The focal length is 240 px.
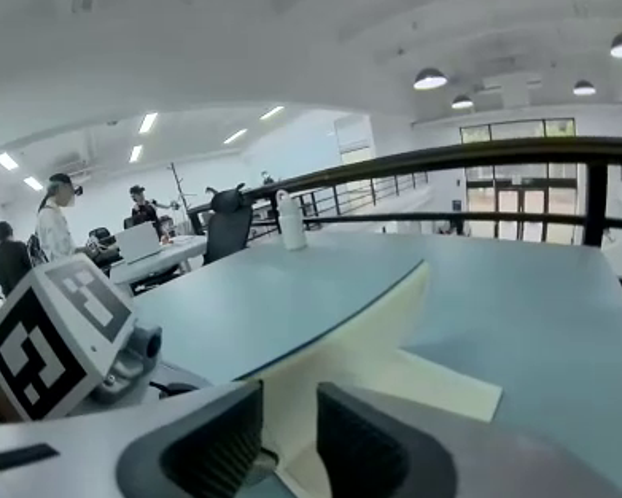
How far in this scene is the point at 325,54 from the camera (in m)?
3.62

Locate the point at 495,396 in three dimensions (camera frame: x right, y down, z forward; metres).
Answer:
(0.199, 0.152, 0.195)

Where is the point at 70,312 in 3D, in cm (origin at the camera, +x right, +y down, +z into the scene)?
(-11.5, 2.9, 8.1)

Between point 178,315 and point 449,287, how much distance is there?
618 millimetres

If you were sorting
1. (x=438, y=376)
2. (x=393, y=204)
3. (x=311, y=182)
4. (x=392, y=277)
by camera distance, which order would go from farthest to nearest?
(x=393, y=204) > (x=311, y=182) > (x=392, y=277) > (x=438, y=376)

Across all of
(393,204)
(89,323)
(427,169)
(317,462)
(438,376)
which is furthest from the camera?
(393,204)

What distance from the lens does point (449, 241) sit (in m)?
0.65

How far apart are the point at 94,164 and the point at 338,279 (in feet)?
21.25

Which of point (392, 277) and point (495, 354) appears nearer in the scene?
point (495, 354)

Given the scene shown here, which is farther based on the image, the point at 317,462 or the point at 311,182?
the point at 311,182

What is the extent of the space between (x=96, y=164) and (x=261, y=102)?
14.459 feet

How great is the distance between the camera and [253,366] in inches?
12.81

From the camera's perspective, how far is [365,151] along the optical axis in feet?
16.41

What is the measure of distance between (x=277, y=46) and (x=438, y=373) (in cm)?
417.6

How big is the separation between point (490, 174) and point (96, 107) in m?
8.33

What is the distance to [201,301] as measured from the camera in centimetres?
60.0

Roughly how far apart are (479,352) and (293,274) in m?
0.48

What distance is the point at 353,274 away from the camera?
0.57 m

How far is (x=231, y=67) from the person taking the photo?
254.9cm

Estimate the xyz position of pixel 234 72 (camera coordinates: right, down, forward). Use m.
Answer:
(-0.923, -2.257, 2.587)

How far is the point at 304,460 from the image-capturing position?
0.586 feet

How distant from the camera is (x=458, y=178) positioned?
6156 mm
